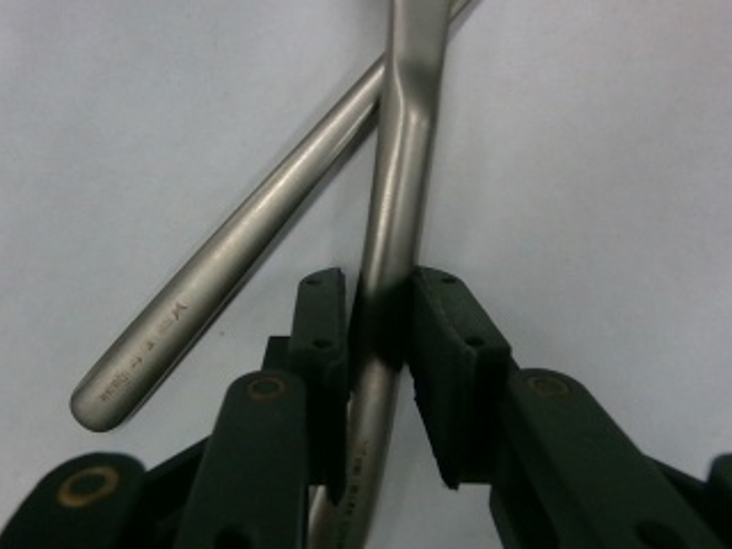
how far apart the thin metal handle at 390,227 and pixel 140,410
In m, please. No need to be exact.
0.07 meters.
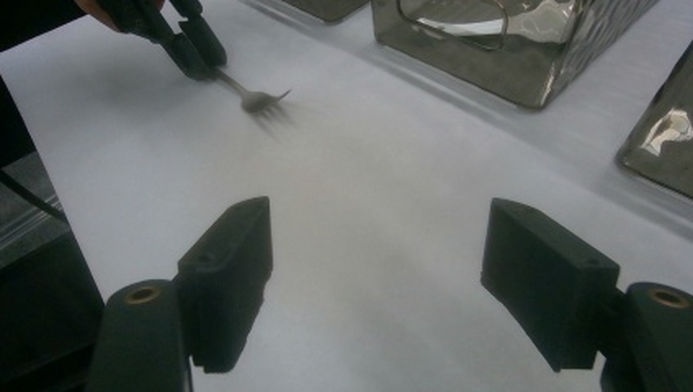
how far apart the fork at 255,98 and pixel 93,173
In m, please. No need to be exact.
0.13 meters.
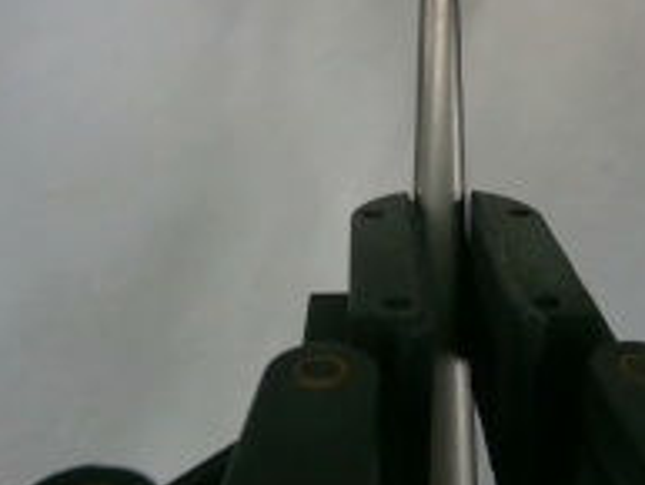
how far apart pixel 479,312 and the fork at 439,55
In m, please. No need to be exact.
0.03 meters.
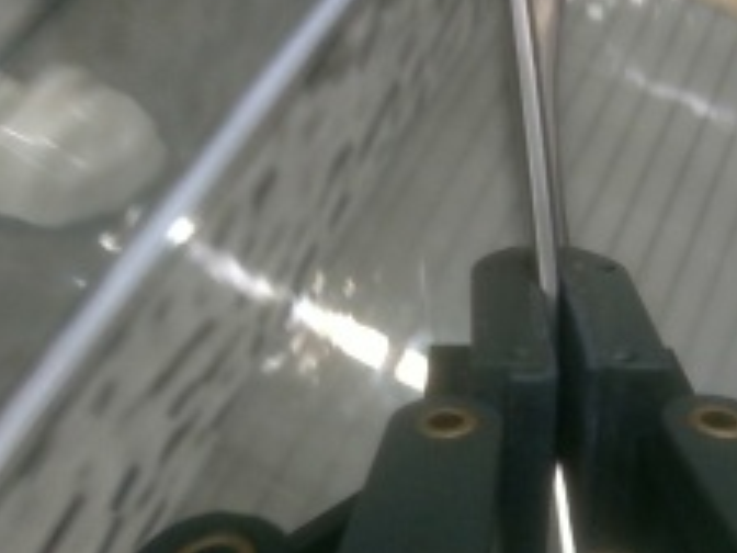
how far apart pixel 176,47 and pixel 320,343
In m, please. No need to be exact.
0.08 meters.
